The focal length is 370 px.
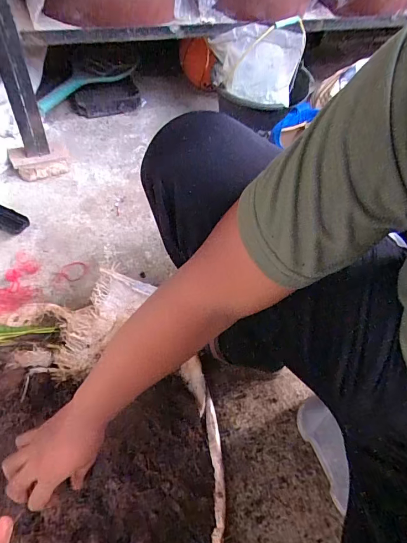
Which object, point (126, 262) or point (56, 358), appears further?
point (126, 262)

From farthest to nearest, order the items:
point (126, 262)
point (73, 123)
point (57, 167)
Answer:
point (73, 123) > point (57, 167) > point (126, 262)

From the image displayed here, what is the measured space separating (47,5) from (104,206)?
1.420 feet

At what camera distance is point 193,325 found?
37.7 centimetres

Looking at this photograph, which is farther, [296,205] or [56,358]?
[56,358]

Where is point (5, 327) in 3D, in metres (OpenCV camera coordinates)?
(-0.392, 0.111, 0.737)

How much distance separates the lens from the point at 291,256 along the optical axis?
301 millimetres

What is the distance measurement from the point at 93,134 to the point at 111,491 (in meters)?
0.915

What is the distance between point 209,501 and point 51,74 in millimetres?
1114

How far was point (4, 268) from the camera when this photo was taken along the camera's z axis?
81.5cm

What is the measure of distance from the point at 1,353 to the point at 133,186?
1.679 feet

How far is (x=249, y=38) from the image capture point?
2.854 feet

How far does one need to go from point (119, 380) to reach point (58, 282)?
450 millimetres

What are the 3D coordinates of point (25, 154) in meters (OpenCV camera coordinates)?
(-0.440, -0.289, 0.918)

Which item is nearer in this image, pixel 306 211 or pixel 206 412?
pixel 306 211

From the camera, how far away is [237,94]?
93.4cm

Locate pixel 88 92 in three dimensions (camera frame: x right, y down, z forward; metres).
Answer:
(-0.350, -0.548, 1.133)

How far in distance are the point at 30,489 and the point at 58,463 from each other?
4.8 cm

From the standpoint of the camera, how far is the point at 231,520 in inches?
23.61

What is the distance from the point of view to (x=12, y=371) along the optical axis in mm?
685

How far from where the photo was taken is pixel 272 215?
30.7 centimetres

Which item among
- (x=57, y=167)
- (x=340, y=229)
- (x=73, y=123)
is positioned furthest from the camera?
(x=73, y=123)

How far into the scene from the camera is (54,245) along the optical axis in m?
0.860
